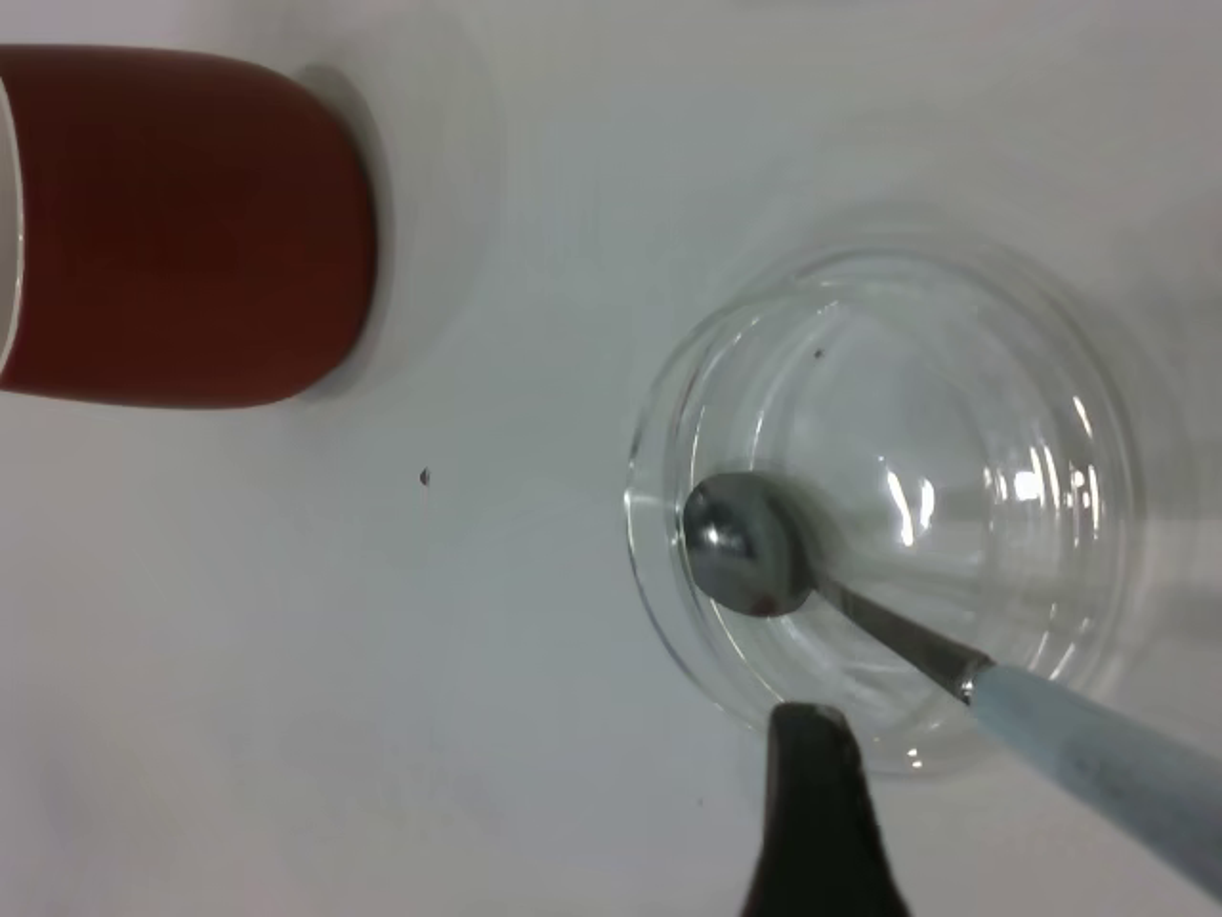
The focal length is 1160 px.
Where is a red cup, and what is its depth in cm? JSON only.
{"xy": [182, 230], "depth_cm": 26.9}
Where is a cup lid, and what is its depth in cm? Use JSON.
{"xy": [955, 383], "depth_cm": 19.0}
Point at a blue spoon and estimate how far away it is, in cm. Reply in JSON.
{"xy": [743, 545], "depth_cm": 21.5}
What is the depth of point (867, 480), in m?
0.204
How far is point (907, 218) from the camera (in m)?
0.195
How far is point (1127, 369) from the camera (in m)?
0.170
